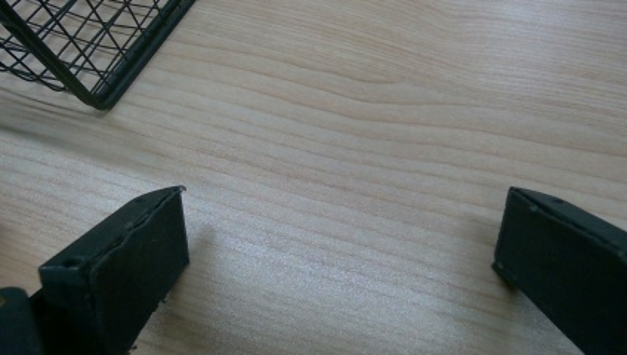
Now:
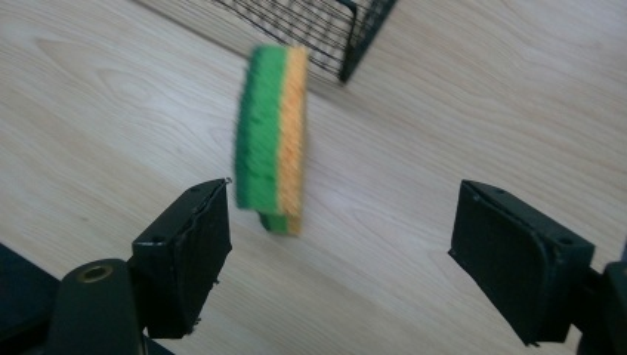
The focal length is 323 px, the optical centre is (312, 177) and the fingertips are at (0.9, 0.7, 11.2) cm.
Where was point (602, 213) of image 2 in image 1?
out of view
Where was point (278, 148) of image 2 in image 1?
out of view
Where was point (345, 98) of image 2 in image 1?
[105, 136]
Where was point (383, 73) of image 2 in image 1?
[189, 78]
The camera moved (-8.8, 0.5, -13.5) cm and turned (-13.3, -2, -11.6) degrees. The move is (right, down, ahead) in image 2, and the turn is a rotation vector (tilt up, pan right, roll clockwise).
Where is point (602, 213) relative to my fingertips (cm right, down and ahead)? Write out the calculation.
In image 1: out of view, so can't triangulate
Depth by eye ≈ 22.9 cm
Right of the camera ≈ 20.8 cm
Down from the camera ≈ 2.6 cm
Offset = (right, down, depth) - fingertips = (20.8, 2.6, 22.9) - (0.9, 0.7, 11.2) = (19.9, 1.9, 11.7) cm
Would closing now pinch that exact spot? no
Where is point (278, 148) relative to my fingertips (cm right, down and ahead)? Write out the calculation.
In image 1: out of view, so can't triangulate
Depth by eye ≈ 13.0 cm
Right of the camera = (x - centre x) · depth / focal length = (278 - 312) · 13.0 / 323 = -1.4 cm
Down from the camera = (y - centre y) · depth / focal length = (148 - 177) · 13.0 / 323 = -1.2 cm
Offset = (right, down, depth) - fingertips = (-1.4, -1.2, 13.0) - (0.9, 0.7, 11.2) = (-2.3, -1.9, 1.8) cm
Would closing now pinch that exact spot? no
